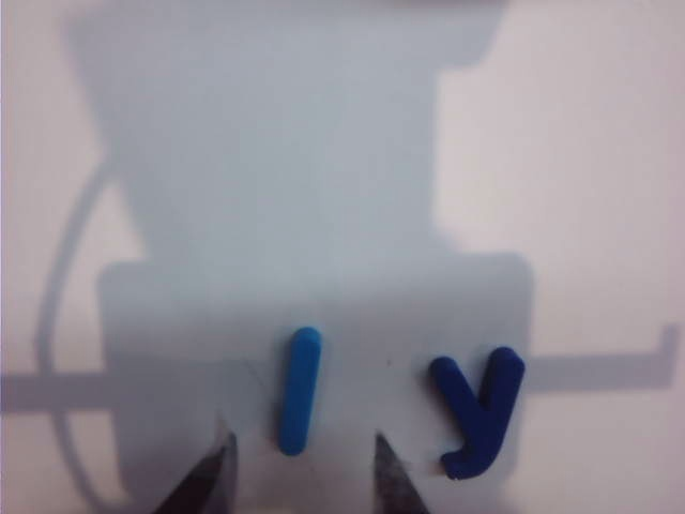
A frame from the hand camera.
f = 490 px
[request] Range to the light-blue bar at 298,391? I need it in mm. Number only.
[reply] 121
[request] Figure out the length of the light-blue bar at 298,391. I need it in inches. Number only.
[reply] 1.3
